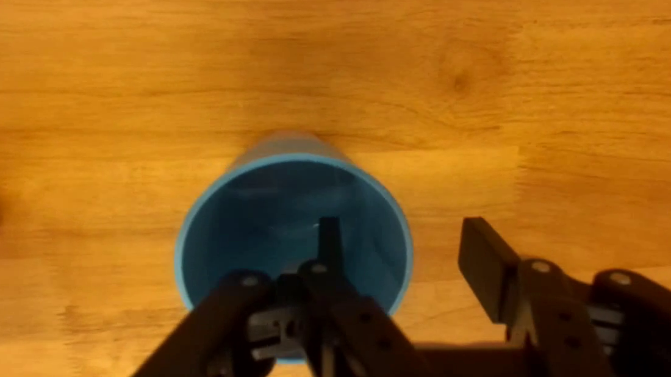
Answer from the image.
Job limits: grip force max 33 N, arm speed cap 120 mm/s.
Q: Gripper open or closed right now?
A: It's open, with a clear gap between the two fingers.
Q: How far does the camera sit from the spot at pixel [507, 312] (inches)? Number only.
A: 5.3
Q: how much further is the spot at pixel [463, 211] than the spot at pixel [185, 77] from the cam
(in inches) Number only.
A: 1.6
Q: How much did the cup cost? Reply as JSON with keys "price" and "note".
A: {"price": null, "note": "can't tell the price from a photo"}
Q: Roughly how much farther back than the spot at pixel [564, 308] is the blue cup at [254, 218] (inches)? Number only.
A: 4.7
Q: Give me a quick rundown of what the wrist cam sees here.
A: A blue cup sits on a light wood-grain surface, with its open mouth facing the camera. Two dark gripper fingers come in from the bottom of the frame, and the left one overlaps the cup's opening. I don't see anything inside the cup apart from the finger in front of it.
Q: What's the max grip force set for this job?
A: Max grip force is 33 N.
